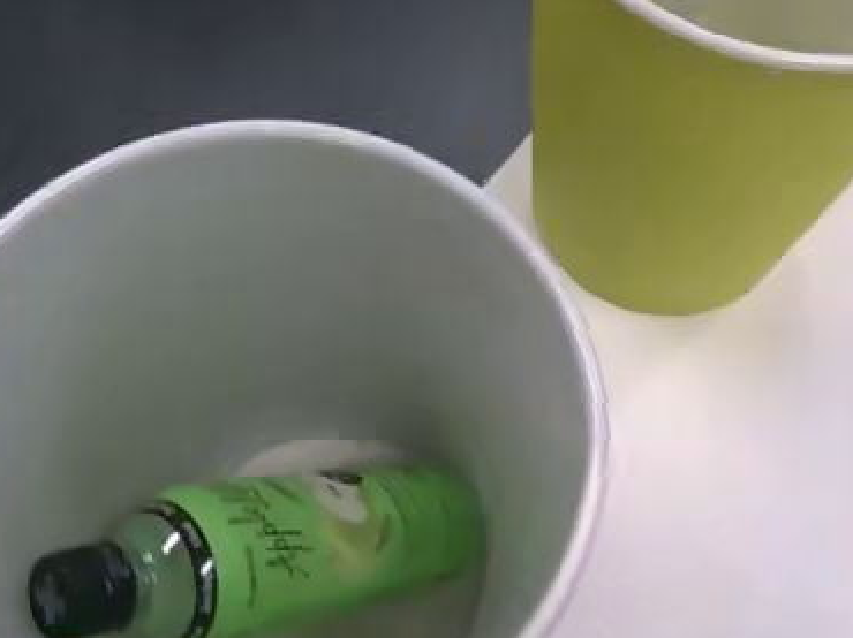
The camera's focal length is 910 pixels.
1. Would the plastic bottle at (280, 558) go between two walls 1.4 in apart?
No.
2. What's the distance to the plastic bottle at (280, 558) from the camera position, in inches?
14.6 in.
